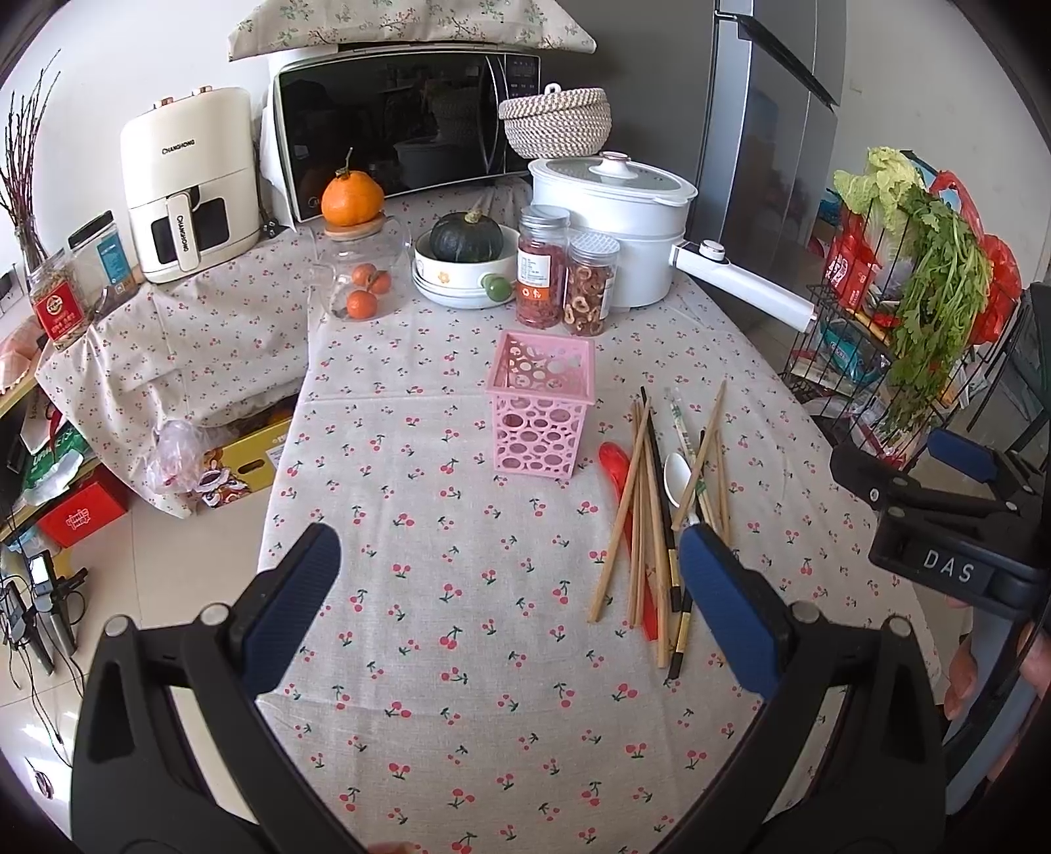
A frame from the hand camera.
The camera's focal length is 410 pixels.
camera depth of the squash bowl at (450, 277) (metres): 0.478
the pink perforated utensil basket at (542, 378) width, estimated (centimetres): 6.8
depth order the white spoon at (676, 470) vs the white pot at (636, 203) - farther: white pot
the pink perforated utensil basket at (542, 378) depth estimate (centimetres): 35.3
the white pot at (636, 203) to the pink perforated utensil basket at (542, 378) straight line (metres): 0.249
